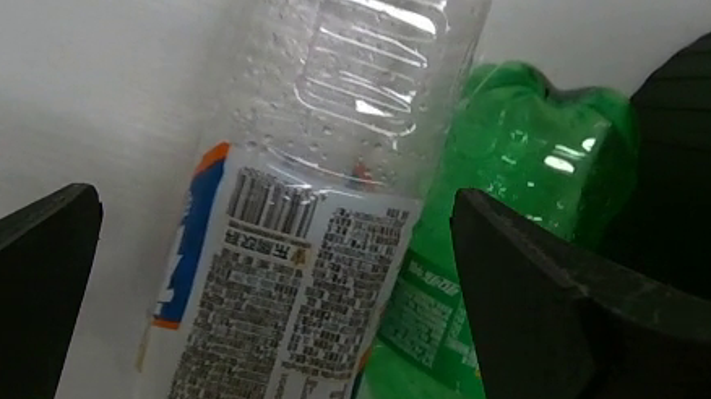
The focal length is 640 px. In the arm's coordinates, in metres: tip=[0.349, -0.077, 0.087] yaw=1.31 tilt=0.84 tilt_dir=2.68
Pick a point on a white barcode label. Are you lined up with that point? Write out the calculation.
White barcode label: pixel (291, 286)
Going straight down, the gripper lands at: (265, 195)
Gap right in the image ~ 0.006 m
Gap up in the image ~ -0.023 m
Image right, in the arm's axes = (cos(yaw), sin(yaw)) = (cos(1.31), sin(1.31)) = (0.258, 0.966)
Image up, in the arm's axes = (-sin(yaw), cos(yaw)) = (-0.966, 0.258)
Move = gap right * image right + gap up * image up = 0.006 * (0.258, 0.966) + (-0.023) * (-0.966, 0.258) = (0.024, 0.000) m
Goal = tip + move = (0.349, -0.077) + (0.024, 0.000) = (0.373, -0.077) m
Distance to move = sqrt(0.024**2 + 0.000**2) = 0.024 m
Lined up (within 0.02 m)? 0.024 >= 0.02, so no
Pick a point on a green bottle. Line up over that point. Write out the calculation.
Green bottle: pixel (551, 151)
Going straight down, the gripper lands at: (265, 195)
Gap right in the image ~ 0.081 m
Gap up in the image ~ 0.009 m
Image right, in the arm's axes = (cos(yaw), sin(yaw)) = (cos(1.31), sin(1.31)) = (0.258, 0.966)
Image up, in the arm's axes = (-sin(yaw), cos(yaw)) = (-0.966, 0.258)
Move = gap right * image right + gap up * image up = 0.081 * (0.258, 0.966) + 0.009 * (-0.966, 0.258) = (0.012, 0.081) m
Goal = tip + move = (0.349, -0.077) + (0.012, 0.081) = (0.361, 0.004) m
Distance to move = sqrt(0.012**2 + 0.081**2) = 0.082 m
Already lined up (within 0.02 m)? 0.082 >= 0.02, so no
